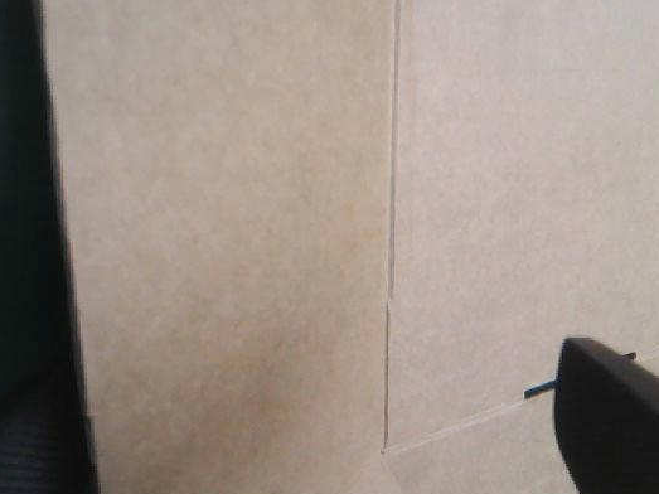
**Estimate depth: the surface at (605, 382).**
10.3 cm

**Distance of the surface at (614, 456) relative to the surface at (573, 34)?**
15.6 cm

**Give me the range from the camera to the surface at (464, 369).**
22.5 cm

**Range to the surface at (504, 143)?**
20.7 cm

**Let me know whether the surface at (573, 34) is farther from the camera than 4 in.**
yes

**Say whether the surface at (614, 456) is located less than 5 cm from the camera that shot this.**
no

